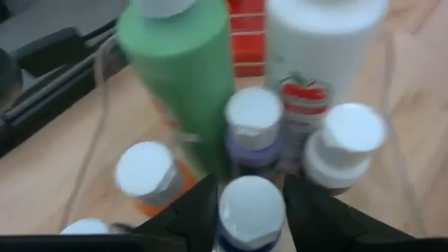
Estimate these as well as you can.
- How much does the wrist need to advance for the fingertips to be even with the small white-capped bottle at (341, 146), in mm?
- That'd be 5 mm.
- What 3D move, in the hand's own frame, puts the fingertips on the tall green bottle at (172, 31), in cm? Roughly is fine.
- The gripper should go 3 cm left, 6 cm up and 1 cm forward.
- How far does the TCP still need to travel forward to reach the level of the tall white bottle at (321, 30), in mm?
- 7 mm from the fingertips.
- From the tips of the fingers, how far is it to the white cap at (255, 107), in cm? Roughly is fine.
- approx 4 cm
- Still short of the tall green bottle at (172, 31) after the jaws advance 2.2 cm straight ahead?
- nope
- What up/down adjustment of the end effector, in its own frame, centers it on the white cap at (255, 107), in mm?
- The up/down offset of the white cap at (255, 107) from the tool axis, in gripper coordinates, is 29 mm up.
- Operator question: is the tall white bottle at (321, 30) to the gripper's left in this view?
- nope
